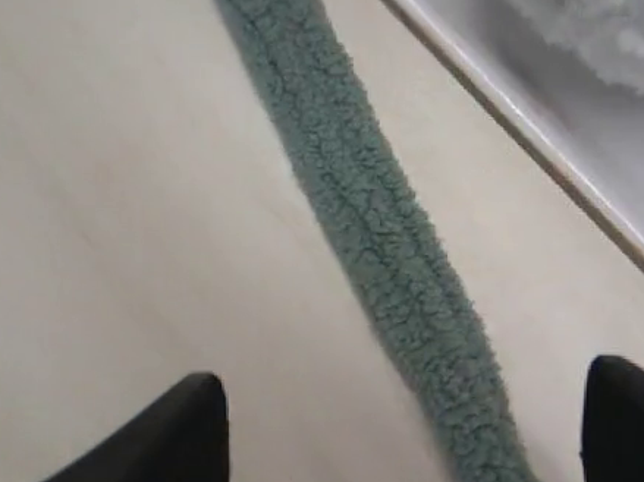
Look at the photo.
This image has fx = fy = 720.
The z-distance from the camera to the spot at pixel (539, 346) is 0.233 m.
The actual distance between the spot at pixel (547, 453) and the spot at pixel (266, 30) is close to 0.175 m.
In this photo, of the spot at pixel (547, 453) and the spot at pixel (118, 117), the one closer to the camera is the spot at pixel (547, 453).
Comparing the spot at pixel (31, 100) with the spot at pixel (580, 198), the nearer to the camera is the spot at pixel (580, 198).
